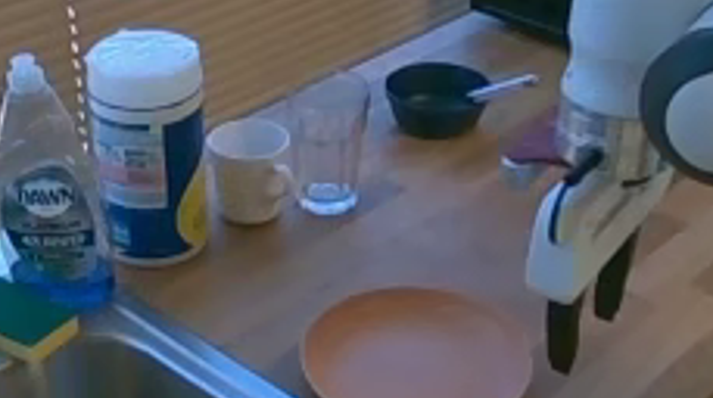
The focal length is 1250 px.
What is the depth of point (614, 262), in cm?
99.6
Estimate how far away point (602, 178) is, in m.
0.873
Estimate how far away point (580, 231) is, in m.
0.847
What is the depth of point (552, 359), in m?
0.962
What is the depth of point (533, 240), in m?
0.865
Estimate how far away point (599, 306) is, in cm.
102.3
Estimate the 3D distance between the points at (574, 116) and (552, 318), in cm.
16.2
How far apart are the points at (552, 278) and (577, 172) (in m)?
0.076
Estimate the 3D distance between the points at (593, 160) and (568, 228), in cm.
5.4
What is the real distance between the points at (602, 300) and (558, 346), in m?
0.092
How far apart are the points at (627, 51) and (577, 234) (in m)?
0.127
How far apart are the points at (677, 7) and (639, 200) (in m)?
0.185
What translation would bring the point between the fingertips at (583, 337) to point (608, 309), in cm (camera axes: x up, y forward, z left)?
2.0, 2.2, -2.6
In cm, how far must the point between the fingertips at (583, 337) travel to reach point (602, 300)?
4.1
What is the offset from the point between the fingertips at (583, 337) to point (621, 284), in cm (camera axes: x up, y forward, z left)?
4.2, 0.5, -3.1
